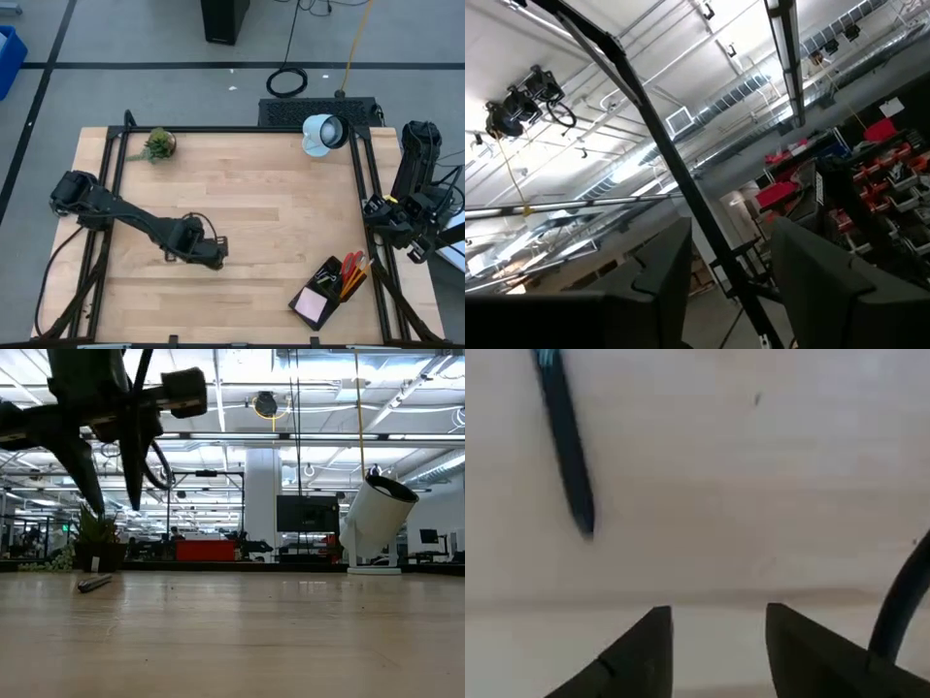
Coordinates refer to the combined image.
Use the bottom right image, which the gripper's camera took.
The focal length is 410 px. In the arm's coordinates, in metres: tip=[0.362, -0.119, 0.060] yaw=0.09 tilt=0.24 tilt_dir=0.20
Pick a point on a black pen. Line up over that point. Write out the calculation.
Black pen: pixel (562, 427)
Going straight down, the gripper lands at: (663, 541)
Offset right in the picture ≈ -0.037 m
Offset up in the picture ≈ 0.047 m
Picture right, in the arm's axes = (cos(yaw), sin(yaw)) = (cos(0.09), sin(0.09)) = (0.996, 0.090)
Picture up, in the arm's axes = (-sin(yaw), cos(yaw)) = (-0.090, 0.996)
Move = offset right · picture right + offset up · picture up = -0.037 · (0.996, 0.090) + 0.047 · (-0.090, 0.996) = (-0.041, 0.043) m
Target = tip + move = (0.362, -0.119) + (-0.041, 0.043) = (0.321, -0.076) m
Distance to move = √((-0.041)² + 0.043²) = 0.059 m
Lined up to begin with (within 0.02 m)? 0.059 ≥ 0.02, so no
